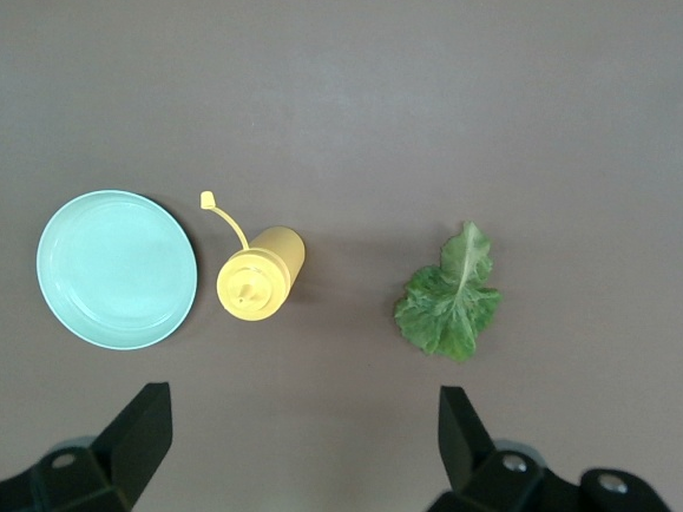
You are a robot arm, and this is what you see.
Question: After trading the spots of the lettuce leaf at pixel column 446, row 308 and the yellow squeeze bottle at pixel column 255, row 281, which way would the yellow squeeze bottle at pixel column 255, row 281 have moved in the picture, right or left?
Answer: Right

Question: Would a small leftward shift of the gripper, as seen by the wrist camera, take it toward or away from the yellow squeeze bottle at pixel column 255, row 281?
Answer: Toward

